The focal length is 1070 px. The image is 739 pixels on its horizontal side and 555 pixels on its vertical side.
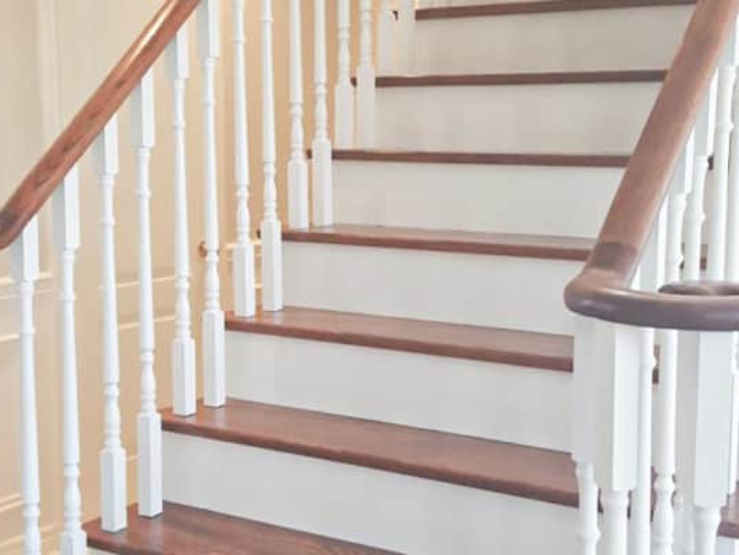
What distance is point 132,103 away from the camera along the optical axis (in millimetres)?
2443

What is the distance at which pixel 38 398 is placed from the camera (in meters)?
3.42

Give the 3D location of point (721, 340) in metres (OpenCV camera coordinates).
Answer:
(0.42, 0.08, 1.30)

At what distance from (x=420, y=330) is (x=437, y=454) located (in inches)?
15.2

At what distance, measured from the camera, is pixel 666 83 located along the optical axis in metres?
1.62

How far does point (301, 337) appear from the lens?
267 centimetres

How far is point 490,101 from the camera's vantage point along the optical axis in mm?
3137

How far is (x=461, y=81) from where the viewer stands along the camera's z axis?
317 cm

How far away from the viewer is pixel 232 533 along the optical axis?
2434mm

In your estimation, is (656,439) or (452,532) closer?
(656,439)

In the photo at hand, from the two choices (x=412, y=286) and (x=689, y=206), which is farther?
(x=412, y=286)

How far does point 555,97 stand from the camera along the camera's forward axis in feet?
9.96

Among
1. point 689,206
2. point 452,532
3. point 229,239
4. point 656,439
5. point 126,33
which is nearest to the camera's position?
point 656,439

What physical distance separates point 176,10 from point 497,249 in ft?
3.10

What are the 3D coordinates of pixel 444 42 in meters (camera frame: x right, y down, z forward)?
(0.24, -0.76, 3.48)

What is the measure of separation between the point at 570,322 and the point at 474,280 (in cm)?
27

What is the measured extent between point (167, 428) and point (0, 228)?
674mm

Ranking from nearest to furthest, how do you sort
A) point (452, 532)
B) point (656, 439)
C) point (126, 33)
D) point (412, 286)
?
point (656, 439) < point (452, 532) < point (412, 286) < point (126, 33)

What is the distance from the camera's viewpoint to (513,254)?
261cm

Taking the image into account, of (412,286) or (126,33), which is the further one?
(126,33)

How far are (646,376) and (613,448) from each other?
0.38 ft

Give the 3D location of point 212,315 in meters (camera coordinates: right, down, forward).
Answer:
(-0.40, 0.10, 2.72)

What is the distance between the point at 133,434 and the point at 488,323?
69.3 inches
